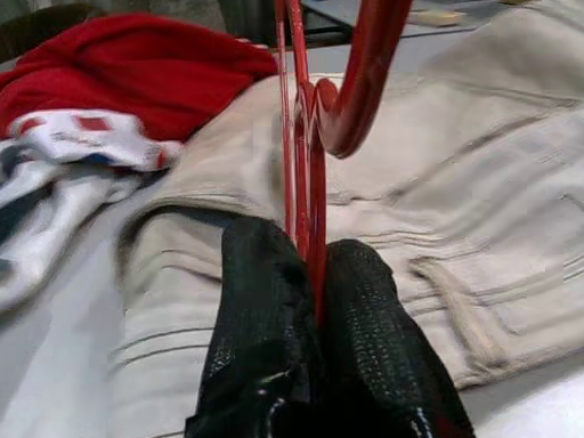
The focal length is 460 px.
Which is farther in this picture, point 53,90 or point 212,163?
point 53,90

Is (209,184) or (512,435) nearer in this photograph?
(512,435)

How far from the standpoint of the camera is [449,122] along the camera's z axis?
1.001 feet

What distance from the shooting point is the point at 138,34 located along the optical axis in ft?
1.17

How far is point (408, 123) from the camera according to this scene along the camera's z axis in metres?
0.32

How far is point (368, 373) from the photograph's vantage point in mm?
61

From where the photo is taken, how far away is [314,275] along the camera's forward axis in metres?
0.08

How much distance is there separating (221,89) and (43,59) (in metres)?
0.15

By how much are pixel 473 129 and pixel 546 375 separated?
0.16 meters

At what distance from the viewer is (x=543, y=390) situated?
0.557 ft

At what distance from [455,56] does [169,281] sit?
0.31 meters

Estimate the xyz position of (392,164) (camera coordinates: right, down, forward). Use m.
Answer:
(0.061, -0.033, 0.283)

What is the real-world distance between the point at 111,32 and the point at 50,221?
6.65 inches

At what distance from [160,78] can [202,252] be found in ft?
0.75

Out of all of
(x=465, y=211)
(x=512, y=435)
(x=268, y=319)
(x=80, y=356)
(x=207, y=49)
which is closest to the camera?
(x=268, y=319)

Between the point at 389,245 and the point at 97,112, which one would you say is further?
the point at 97,112

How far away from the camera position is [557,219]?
220 millimetres

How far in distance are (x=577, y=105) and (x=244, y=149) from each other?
0.617ft

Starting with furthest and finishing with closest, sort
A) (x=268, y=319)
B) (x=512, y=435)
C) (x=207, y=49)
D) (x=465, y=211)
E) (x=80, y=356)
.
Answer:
(x=207, y=49) → (x=465, y=211) → (x=80, y=356) → (x=512, y=435) → (x=268, y=319)

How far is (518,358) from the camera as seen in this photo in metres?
0.17

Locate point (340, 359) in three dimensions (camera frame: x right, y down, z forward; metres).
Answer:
(0.007, 0.020, 0.065)

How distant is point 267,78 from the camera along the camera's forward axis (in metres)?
0.47

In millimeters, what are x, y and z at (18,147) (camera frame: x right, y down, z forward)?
(-181, -47, 296)
